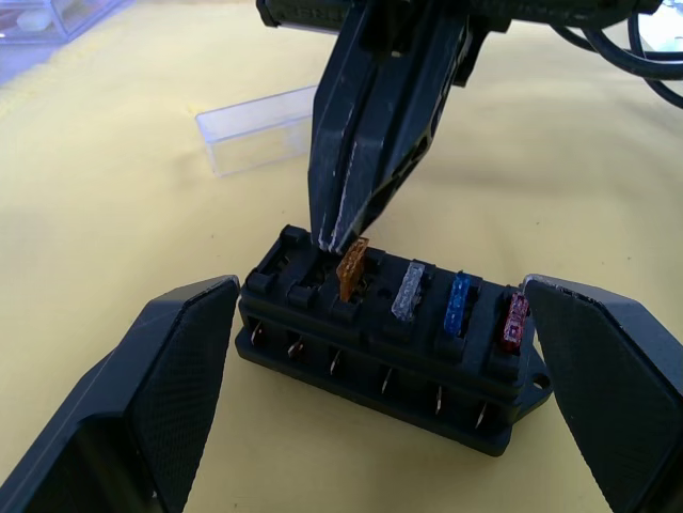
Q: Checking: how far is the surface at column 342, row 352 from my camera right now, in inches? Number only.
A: 5.5
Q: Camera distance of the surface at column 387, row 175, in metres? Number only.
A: 0.100
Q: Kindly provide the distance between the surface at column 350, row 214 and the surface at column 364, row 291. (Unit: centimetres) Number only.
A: 4.2
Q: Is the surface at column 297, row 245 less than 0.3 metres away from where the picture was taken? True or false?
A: True
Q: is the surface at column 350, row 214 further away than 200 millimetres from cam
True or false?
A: False
